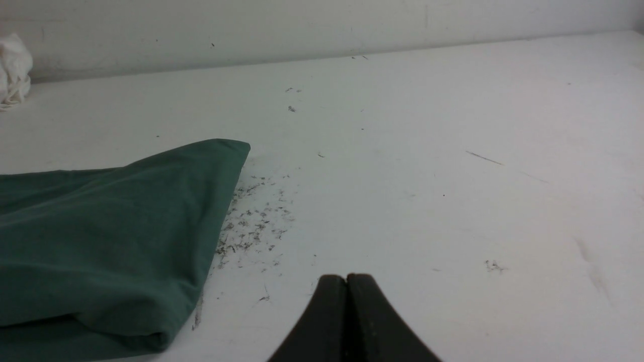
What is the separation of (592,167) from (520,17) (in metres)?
0.398

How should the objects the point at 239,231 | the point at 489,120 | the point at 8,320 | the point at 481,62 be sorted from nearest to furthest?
the point at 8,320 → the point at 239,231 → the point at 489,120 → the point at 481,62

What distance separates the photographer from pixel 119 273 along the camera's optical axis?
31.3cm

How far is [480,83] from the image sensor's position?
23.49 inches

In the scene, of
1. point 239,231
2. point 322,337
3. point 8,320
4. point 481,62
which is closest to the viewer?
point 322,337

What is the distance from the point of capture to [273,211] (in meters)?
0.397

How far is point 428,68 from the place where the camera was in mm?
660

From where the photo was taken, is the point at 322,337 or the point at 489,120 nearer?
the point at 322,337

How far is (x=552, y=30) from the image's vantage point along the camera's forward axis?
730mm

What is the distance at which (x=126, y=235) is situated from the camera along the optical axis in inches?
13.10

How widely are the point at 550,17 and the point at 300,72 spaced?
0.401 metres

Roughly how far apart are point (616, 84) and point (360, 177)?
0.365 metres

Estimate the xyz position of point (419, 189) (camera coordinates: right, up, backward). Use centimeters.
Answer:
(7.8, 0.0, -40.6)

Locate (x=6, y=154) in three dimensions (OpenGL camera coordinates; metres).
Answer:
(-0.380, 0.041, -0.535)

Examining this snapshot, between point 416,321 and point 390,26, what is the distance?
55.3cm

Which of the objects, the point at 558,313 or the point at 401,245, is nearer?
the point at 558,313

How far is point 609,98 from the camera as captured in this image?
52.8cm

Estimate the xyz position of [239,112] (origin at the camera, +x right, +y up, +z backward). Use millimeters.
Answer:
(-117, 97, -580)

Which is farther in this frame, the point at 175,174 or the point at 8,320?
the point at 175,174

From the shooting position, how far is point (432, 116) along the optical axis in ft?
1.725

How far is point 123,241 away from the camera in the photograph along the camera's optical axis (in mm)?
330

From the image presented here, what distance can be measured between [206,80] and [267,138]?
0.790ft

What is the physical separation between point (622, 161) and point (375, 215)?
0.236 metres
